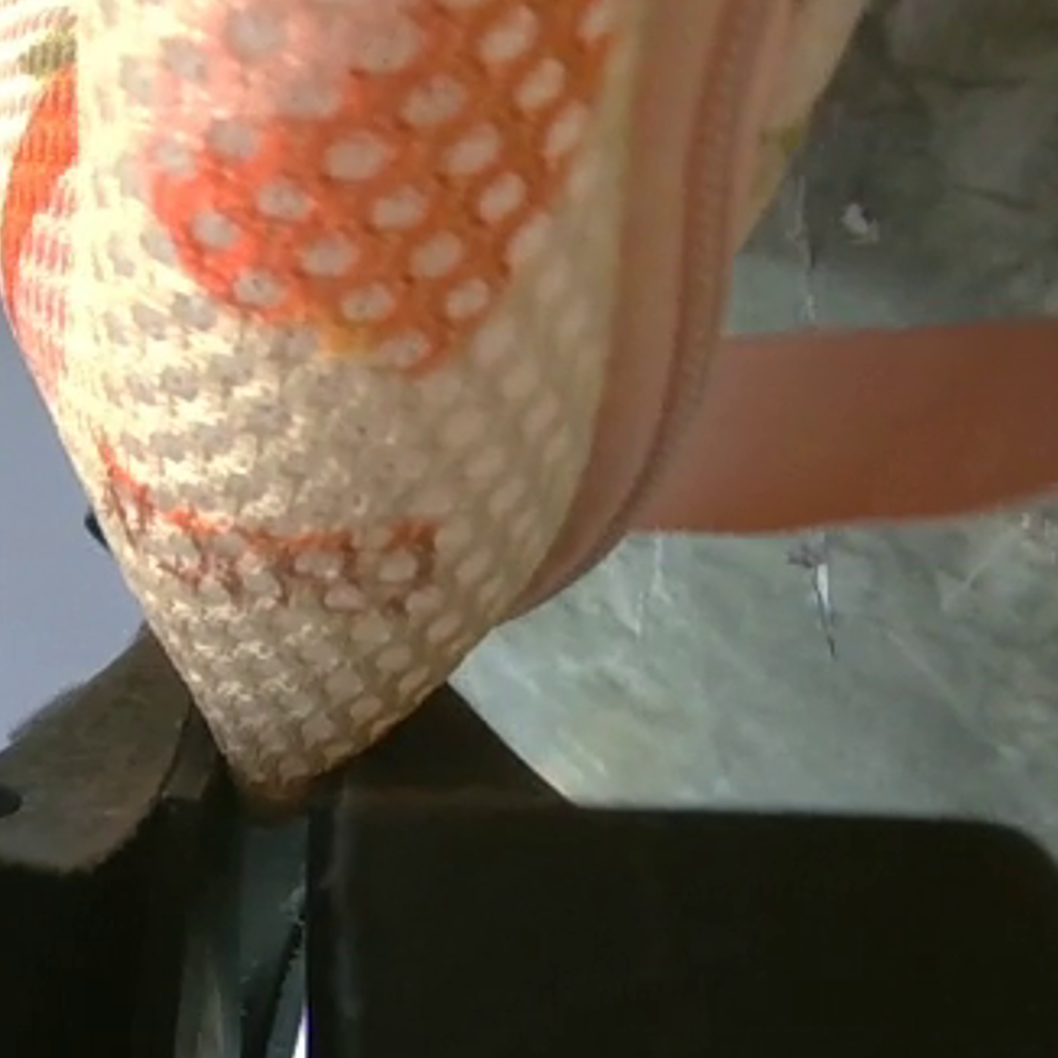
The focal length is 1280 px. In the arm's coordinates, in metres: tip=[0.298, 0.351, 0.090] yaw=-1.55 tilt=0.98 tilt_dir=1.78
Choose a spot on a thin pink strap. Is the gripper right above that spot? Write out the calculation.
Thin pink strap: at (877, 423)
Spot straight below the gripper: (766, 270)
Error right in the picture ≈ 0.026 m
Error up in the picture ≈ 0.003 m
Picture right, in the arm's axes = (cos(yaw), sin(yaw)) = (cos(-1.55), sin(-1.55)) = (0.021, -1.000)
Picture up, in the arm's axes = (-sin(yaw), cos(yaw)) = (1.000, 0.021)
Move = error right * picture right + error up * picture up = 0.026 * (0.021, -1.000) + 0.003 * (1.000, 0.021) = (0.004, -0.026) m
Target = tip + move = (0.298, 0.351) + (0.004, -0.026) = (0.302, 0.325) m
Length of the move = sqrt(0.004^2 + (-0.026)^2) = 0.026 m
Lined up (within 0.02 m)? 0.026 >= 0.02, so no
